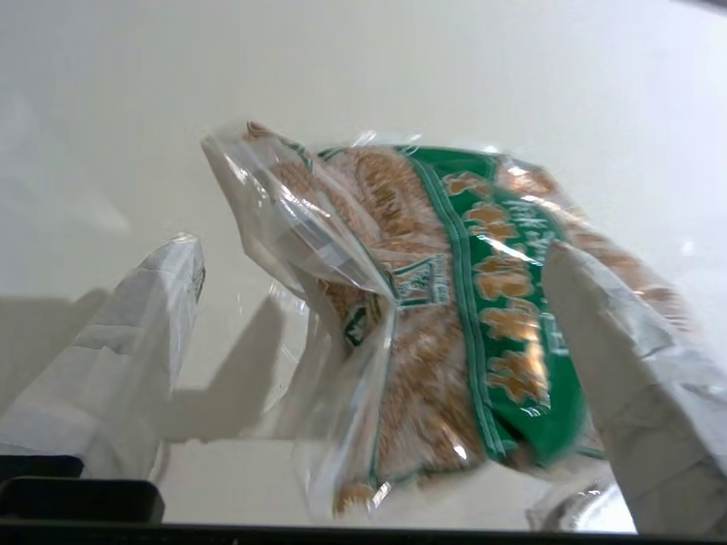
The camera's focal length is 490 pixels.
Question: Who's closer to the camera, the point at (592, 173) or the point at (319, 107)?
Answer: point at (319, 107)

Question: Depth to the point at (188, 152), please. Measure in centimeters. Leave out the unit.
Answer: 27.0

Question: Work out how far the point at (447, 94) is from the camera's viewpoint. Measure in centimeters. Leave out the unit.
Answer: 32.8

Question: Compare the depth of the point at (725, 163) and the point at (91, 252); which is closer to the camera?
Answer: point at (91, 252)

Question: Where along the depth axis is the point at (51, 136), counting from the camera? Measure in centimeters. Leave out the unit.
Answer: 24.9

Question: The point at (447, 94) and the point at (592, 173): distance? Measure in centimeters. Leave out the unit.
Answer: 12.0

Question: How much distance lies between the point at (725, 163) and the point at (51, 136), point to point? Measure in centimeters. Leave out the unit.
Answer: 47.1

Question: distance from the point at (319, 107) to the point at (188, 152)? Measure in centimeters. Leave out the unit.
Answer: 8.3

